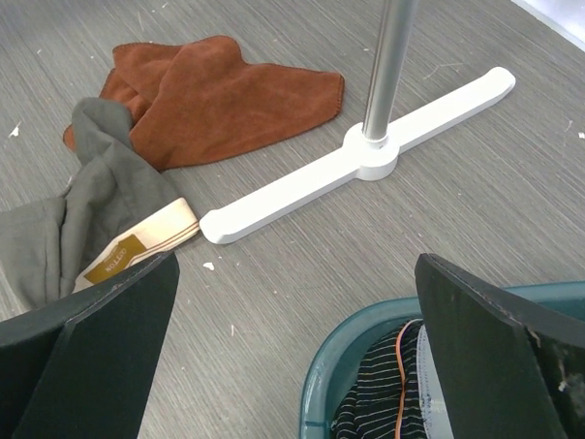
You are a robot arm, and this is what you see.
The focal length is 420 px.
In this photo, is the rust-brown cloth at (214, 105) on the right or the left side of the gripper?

Left.

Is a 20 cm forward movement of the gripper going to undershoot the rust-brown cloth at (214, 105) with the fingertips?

Yes.

